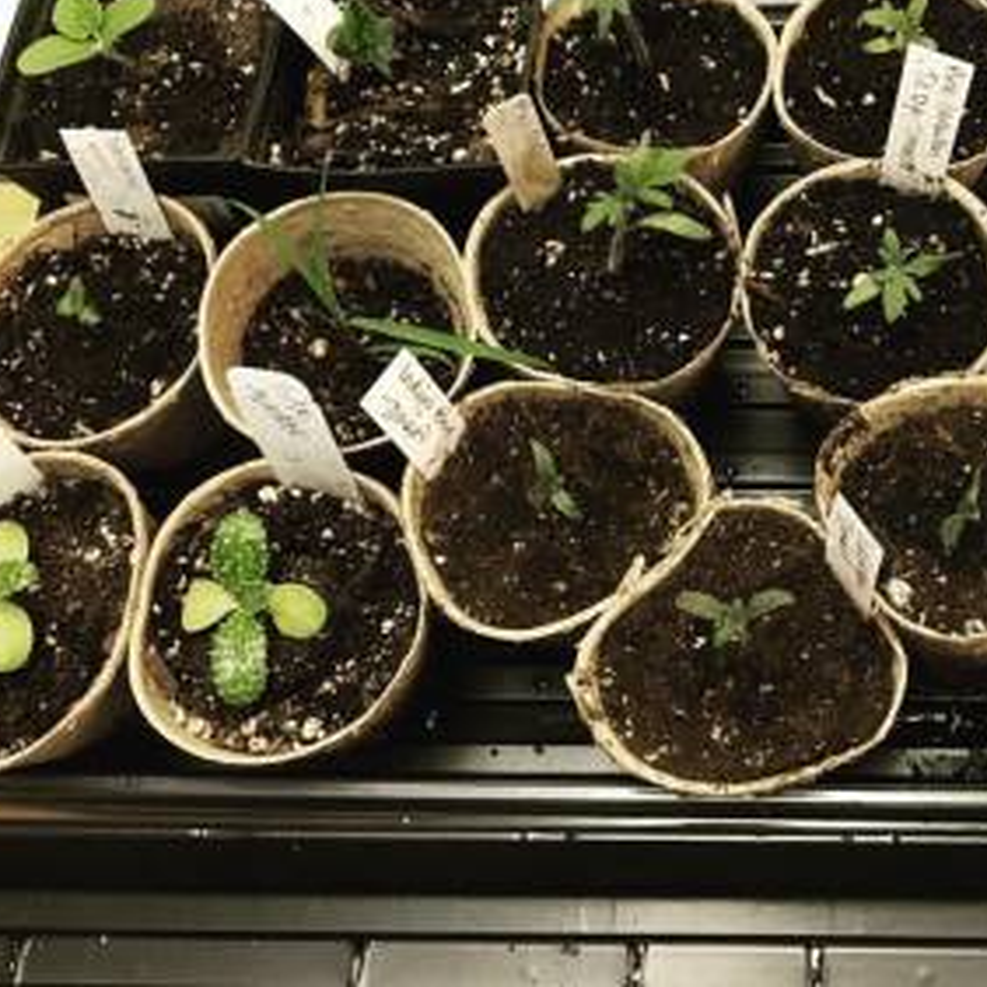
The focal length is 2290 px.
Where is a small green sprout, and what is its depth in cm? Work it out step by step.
Position in the image: (246, 607)
Endpoints: (243, 509), (246, 705)
Apparent size = √((246 − 243)² + (705 − 509)²) = 196 px
True size ≈ 5.0 cm
Distance = focal length × true size ÷ apparent size = 2290 × 5.0 ÷ 196 = 58.4 cm
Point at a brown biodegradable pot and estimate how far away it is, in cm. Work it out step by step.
Position in the image: (750, 691)
Endpoints: (575, 698), (890, 631)
Apparent size = √((890 − 575)² + (698 − 631)²) = 322 px
True size ≈ 8.2 cm
Distance = focal length × true size ÷ apparent size = 2290 × 8.2 ÷ 322 = 58.3 cm
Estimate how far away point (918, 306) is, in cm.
63.5
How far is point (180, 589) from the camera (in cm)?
59.6
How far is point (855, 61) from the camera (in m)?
0.685
